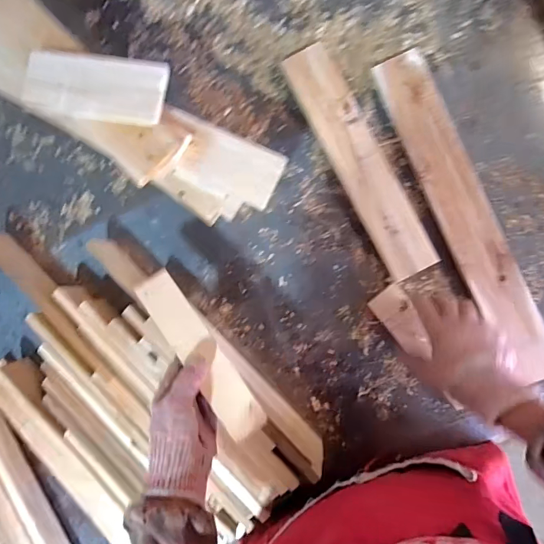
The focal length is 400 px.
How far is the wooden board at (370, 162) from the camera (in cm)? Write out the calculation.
Opposite edges: (299, 52), (419, 273)
Real size ≈ 36.7 cm
Apparent size = √((419 - 299)² + (273 - 52)²) = 251 px
Depth = focal length · real size / apparent size = 400 · 36.7 / 251 = 58.5 cm
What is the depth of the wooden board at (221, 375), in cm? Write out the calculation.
Opposite edges: (149, 277), (255, 432)
Real size ≈ 22.0 cm
Apparent size = √((255 - 149)² + (432 - 277)²) = 188 px
Depth = focal length · real size / apparent size = 400 · 22.0 / 188 = 46.8 cm
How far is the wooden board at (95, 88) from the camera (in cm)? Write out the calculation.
Opposite edges: (24, 81), (165, 96)
Real size ≈ 16.7 cm
Apparent size = √((165 - 24)² + (96 - 81)²) = 142 px
Depth = focal length · real size / apparent size = 400 · 16.7 / 142 = 47.0 cm
